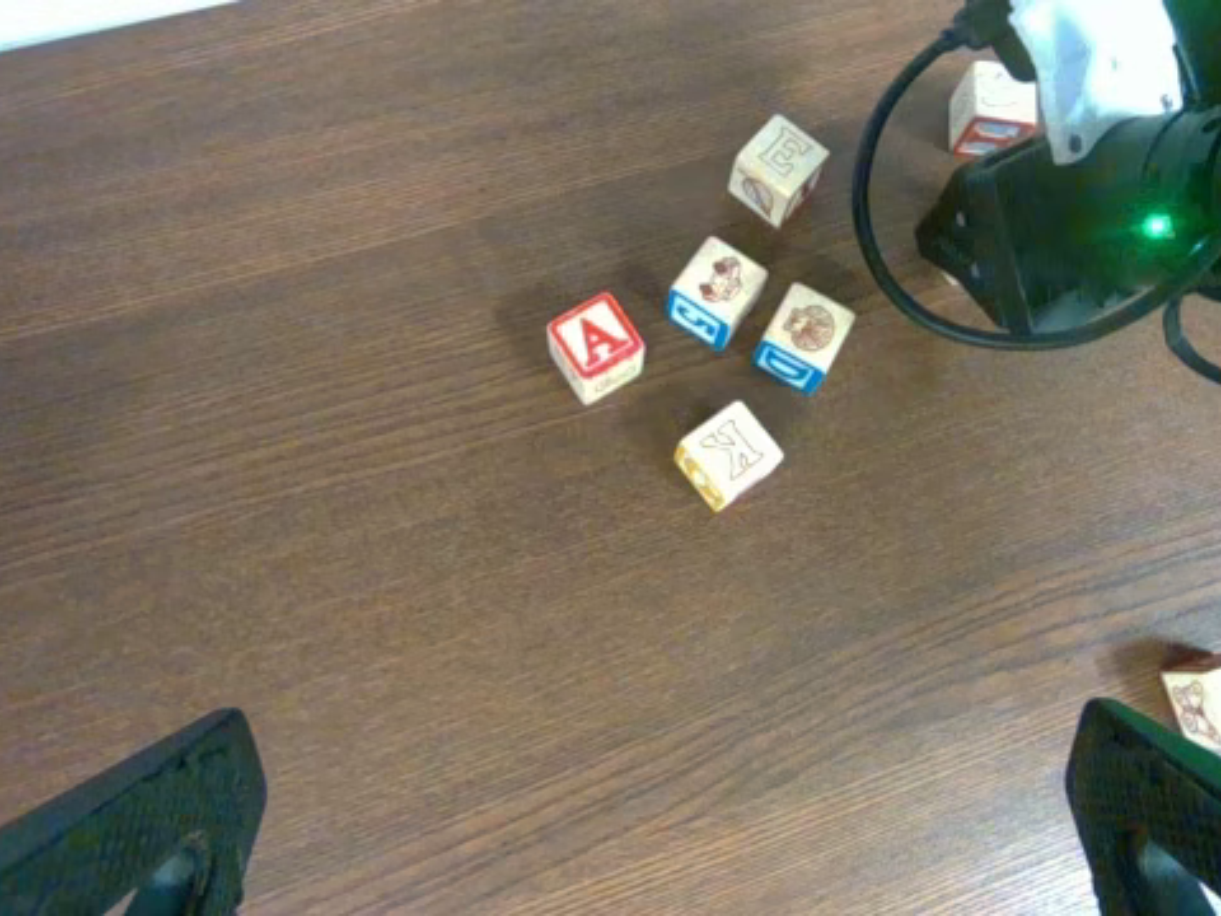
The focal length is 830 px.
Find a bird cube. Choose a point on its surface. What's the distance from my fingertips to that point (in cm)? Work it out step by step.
Where the fingertips would meet: pixel (663, 751), depth ≈ 9.5 cm
Bird cube: pixel (716, 288), depth ≈ 35.0 cm
Forward = object depth − fingertip depth = 35.0 − 9.5 = 25.5 cm
Right of the fingertips ≈ 2.0 cm
Down from the fingertips ≈ -10.6 cm
Total distance = √(forward² + right² + down²) = √(25.5² + 2.0² + (-10.6)²) = 27.7 cm
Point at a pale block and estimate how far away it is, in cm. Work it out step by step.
Position in the image: (728, 456)
Edges: (693, 481), (762, 428)
Size in the image = √((762 − 693)² + (481 − 428)²) = 87 px
Real size ≈ 3.5 cm
Distance from the camera = focal length × real size ÷ size in the image = 830 × 3.5 ÷ 87 = 33.4 cm
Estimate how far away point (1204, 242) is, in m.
0.239
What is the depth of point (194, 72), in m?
0.392
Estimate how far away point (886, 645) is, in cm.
34.5
